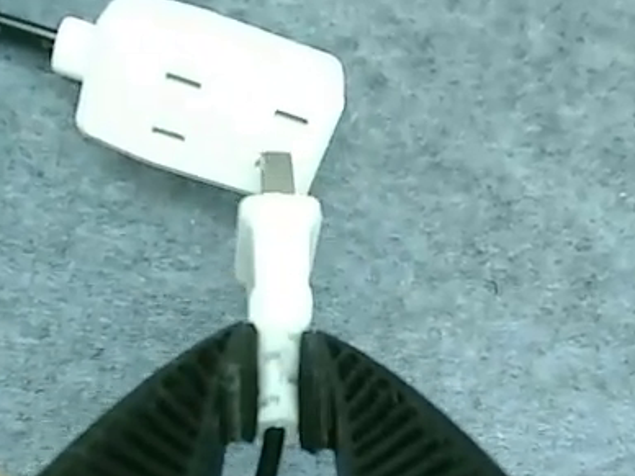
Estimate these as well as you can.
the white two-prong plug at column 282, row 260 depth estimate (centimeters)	13.4
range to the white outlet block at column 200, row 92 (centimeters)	13.9
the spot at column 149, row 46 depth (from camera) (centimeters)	13.5
